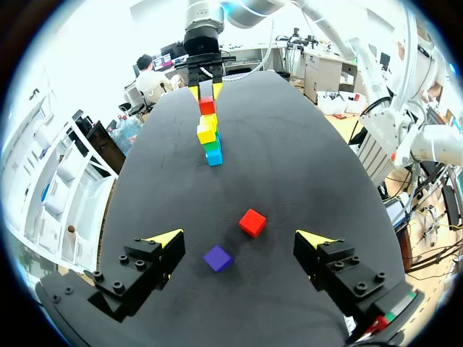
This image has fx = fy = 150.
farther of the yellow cube at (205,130) and the purple cube at (218,258): yellow cube
the red cube at (253,222) width across (meters): 0.035
distance camera to the red cube at (253,222) (meters): 0.224
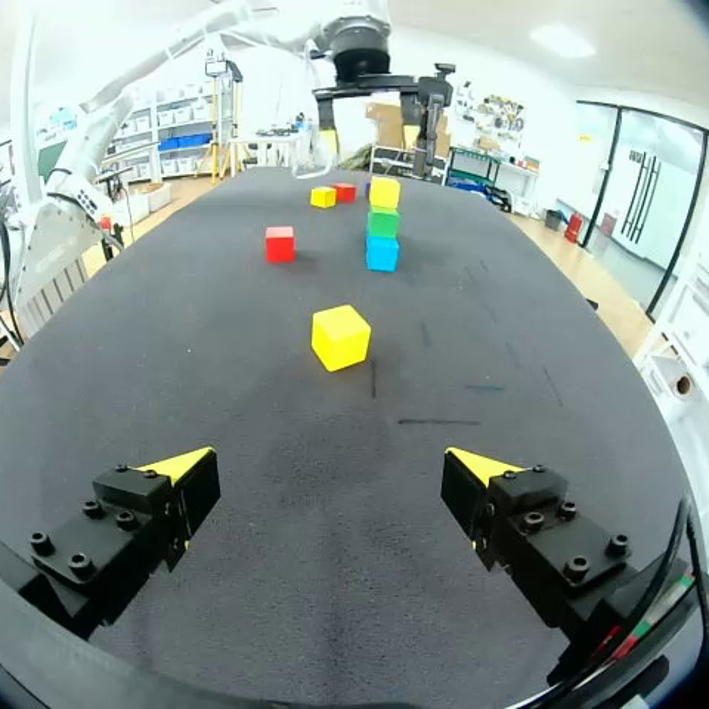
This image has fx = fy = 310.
farther of the yellow cube at (340,331) and the blue cube at (383,250): blue cube
the yellow cube at (340,331) width across (meters): 0.044
distance camera to the red cube at (281,240) (meters): 0.319
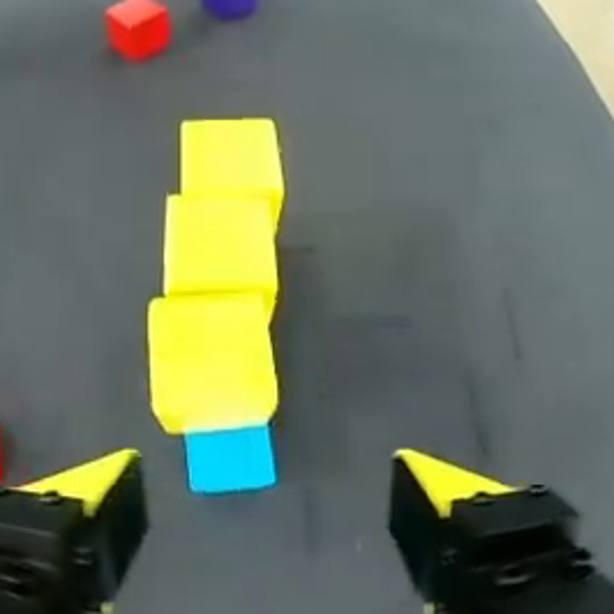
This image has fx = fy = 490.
farther of the red cube at (139,24) and the yellow cube at (211,356): red cube
distance camera to the blue cube at (227,460) (meters): 0.157
